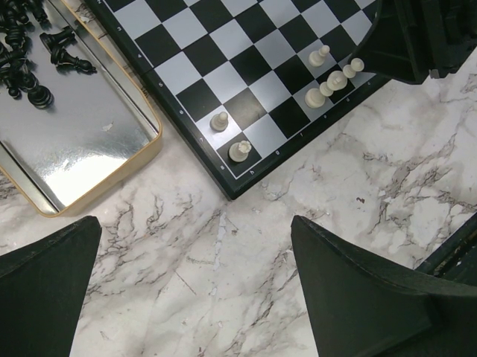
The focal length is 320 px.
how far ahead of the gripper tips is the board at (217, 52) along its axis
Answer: 21.2 cm
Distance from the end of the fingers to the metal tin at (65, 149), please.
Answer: 19.3 cm
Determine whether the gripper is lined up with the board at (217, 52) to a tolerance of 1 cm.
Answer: Nope
